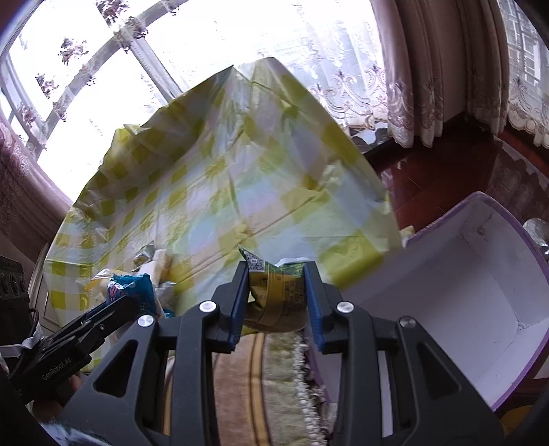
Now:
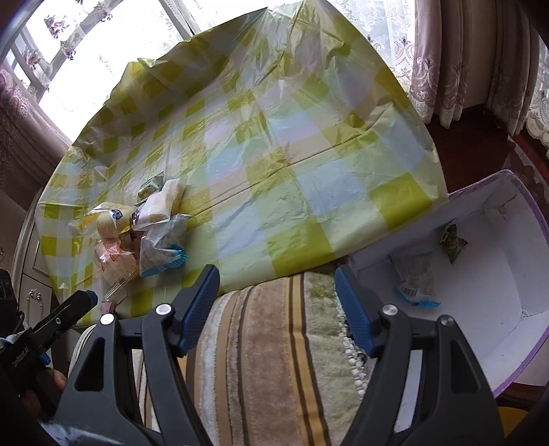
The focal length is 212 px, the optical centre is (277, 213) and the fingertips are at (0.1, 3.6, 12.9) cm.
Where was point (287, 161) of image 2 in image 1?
[250, 231]
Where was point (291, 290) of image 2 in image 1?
[254, 344]
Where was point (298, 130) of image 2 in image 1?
[260, 199]
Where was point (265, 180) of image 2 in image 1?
[233, 250]
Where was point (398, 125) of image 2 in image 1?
[347, 183]
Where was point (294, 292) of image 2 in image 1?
[256, 346]
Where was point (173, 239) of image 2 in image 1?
[162, 304]
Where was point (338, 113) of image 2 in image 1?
[295, 177]
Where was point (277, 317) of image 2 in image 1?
[239, 367]
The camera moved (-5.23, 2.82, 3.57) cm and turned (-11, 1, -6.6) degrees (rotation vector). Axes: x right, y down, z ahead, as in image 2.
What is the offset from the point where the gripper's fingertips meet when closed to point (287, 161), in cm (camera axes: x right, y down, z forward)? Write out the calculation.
Match in image 1: (250, 231)
Lens distortion: small
With the camera's turn undone = (250, 231) rotated by (11, -1, 6.6) degrees = (247, 187)
Disparity in x = 247 - 287 = -40 px
Pixels from centre = 247 - 277 = -30 px
Depth = (focal length × move right - pixels from centre × move ahead) / disparity = (212 × (-5.23) - (-30) × 3.57) / (-40) = (-1108.76 - (-107.1)) / (-40) = -1001.66 / (-40) = 25.0 cm
Right of the camera ≈ 1.1 cm
Down from the camera ≈ -6.4 cm
Offset = (right, down, depth) - fingertips = (1.1, -6.4, 25.0) - (0.1, 3.6, 12.9) = (1.0, -10.0, 12.1) cm
Between the fingers? no
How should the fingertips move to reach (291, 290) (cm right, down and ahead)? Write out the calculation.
Match in image 1: (254, 344)
Lens distortion: too large to triangulate
Depth by eye ≈ 17.0 cm
Right of the camera ≈ 1.2 cm
Down from the camera ≈ 6.4 cm
Offset = (right, down, depth) - fingertips = (1.2, 6.4, 17.0) - (0.1, 3.6, 12.9) = (1.1, 2.8, 4.1) cm
Between the fingers? no
